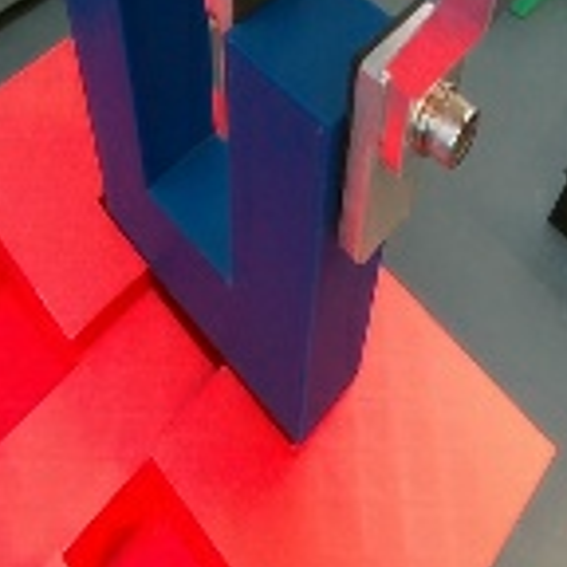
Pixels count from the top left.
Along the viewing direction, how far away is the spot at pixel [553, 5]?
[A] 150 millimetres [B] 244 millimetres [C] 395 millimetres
[C] 395 millimetres
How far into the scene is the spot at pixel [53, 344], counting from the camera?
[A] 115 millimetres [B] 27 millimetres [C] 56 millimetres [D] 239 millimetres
[D] 239 millimetres
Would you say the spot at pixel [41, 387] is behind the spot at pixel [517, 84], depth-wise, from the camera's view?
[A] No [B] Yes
[A] No
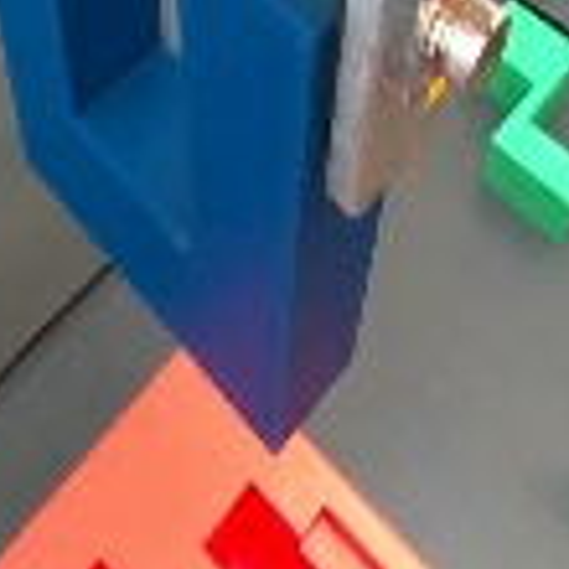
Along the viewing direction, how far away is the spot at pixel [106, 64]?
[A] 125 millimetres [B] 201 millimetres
[B] 201 millimetres
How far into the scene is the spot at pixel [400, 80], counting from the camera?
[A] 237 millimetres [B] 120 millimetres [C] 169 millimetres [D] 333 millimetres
[B] 120 millimetres
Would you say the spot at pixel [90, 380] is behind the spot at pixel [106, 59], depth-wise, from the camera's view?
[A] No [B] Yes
[B] Yes
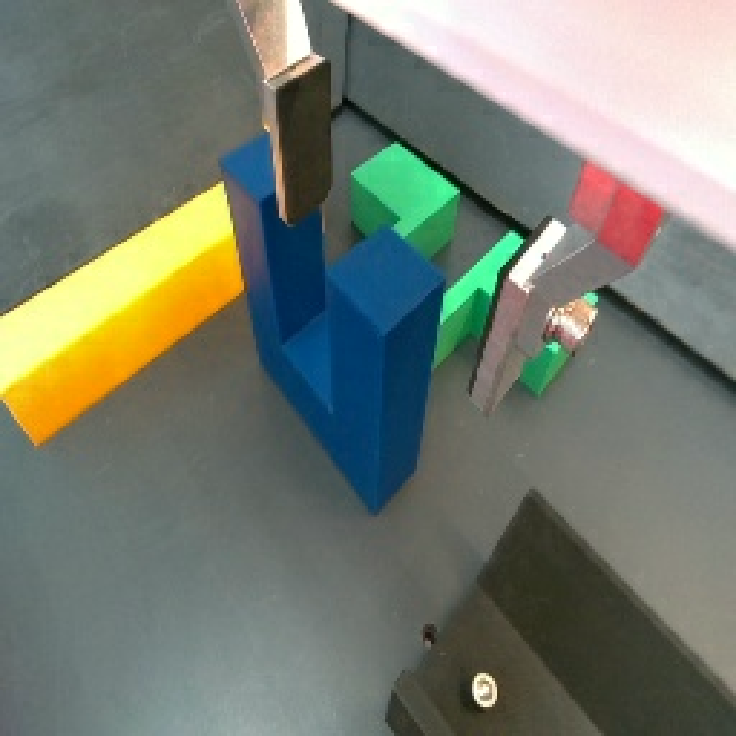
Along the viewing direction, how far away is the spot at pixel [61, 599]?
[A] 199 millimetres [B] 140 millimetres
[A] 199 millimetres
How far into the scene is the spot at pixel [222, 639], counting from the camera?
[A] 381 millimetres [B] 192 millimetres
[B] 192 millimetres
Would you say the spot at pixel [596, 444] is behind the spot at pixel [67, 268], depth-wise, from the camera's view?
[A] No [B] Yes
[A] No
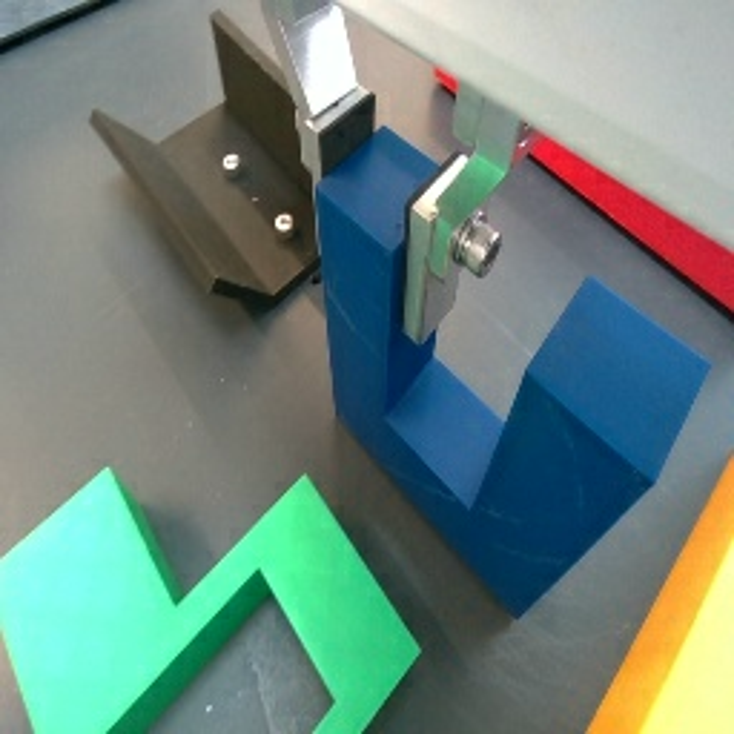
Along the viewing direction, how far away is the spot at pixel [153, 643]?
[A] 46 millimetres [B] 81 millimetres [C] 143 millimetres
[C] 143 millimetres
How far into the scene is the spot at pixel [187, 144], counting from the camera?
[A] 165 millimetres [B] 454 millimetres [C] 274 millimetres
[C] 274 millimetres
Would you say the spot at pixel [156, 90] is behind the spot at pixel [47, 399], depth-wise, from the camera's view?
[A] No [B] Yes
[B] Yes
